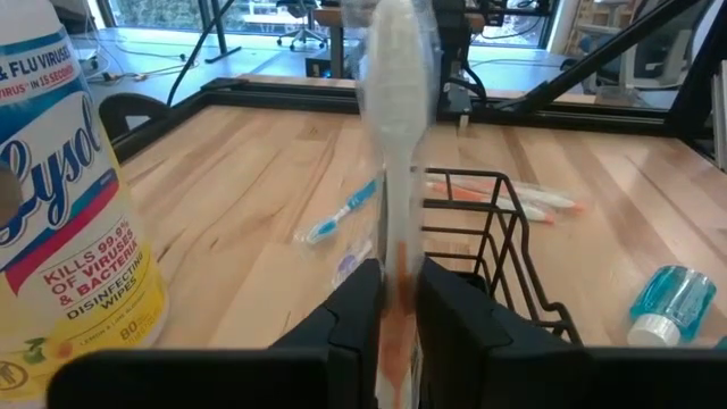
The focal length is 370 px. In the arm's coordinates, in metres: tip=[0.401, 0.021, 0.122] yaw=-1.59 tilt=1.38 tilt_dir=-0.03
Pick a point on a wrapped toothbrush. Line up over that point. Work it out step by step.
Wrapped toothbrush: pixel (397, 135)
Where the gripper would land: (399, 272)
Error right in the image ≈ -0.002 m
Error up in the image ≈ 0.010 m
Image right, in the arm's axes = (cos(yaw), sin(yaw)) = (cos(-1.59), sin(-1.59)) = (-0.019, -1.000)
Image up, in the arm's axes = (-sin(yaw), cos(yaw)) = (1.000, -0.019)
Move = error right × image right + error up × image up = -0.002 × (-0.019, -1.000) + 0.010 × (1.000, -0.019) = (0.010, 0.002) m
Target = tip + move = (0.401, 0.021) + (0.010, 0.002) = (0.411, 0.023) m
Distance to move = √(0.010² + 0.002²) = 0.010 m
Lined up already (within 0.02 m)? 0.010 < 0.02, so yes
